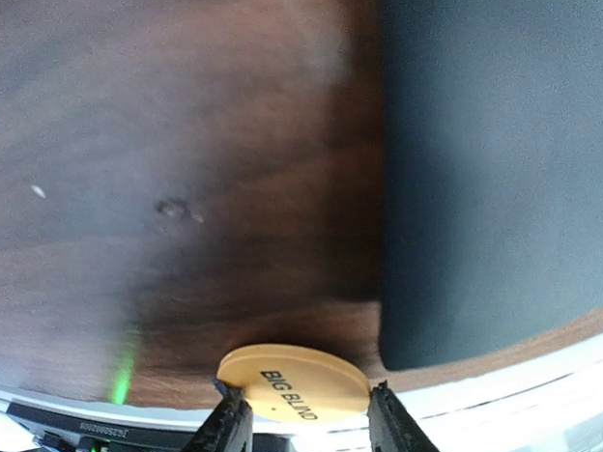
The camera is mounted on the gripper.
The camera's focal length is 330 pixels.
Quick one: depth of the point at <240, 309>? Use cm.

I'd estimate 8.1 cm.

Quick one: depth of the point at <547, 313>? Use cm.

I'd estimate 5.8 cm.

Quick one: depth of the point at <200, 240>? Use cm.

I'd estimate 6.9 cm.

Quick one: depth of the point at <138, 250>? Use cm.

I'd estimate 7.1 cm.

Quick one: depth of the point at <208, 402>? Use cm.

I'd estimate 11.2 cm.

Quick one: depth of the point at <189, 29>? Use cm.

I'd estimate 4.6 cm.

